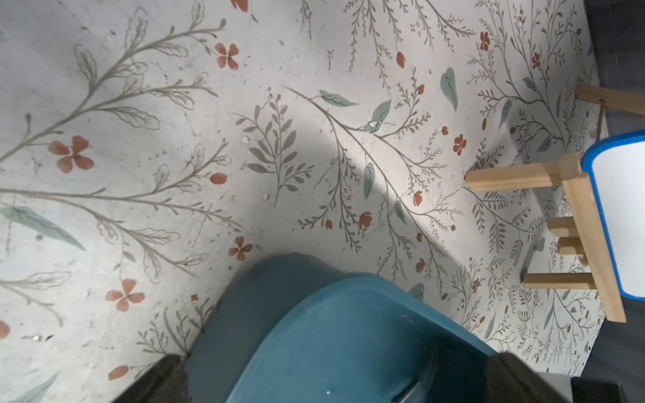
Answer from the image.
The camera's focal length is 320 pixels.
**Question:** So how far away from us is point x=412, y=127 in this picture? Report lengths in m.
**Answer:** 0.231 meters

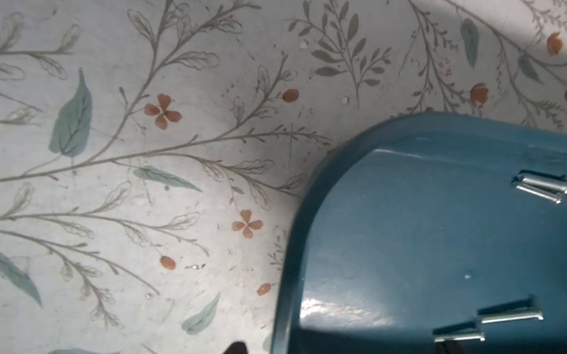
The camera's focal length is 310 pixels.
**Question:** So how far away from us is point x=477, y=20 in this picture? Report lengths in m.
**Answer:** 0.148 meters

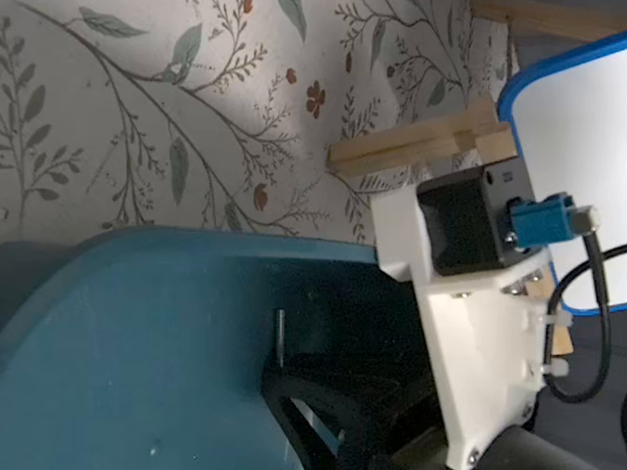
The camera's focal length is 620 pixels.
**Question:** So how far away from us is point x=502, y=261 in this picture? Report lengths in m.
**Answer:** 0.208 meters

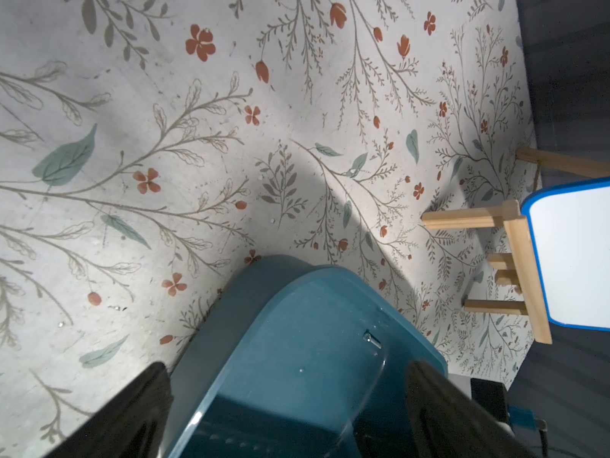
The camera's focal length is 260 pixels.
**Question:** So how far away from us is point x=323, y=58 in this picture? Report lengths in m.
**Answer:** 0.189 meters

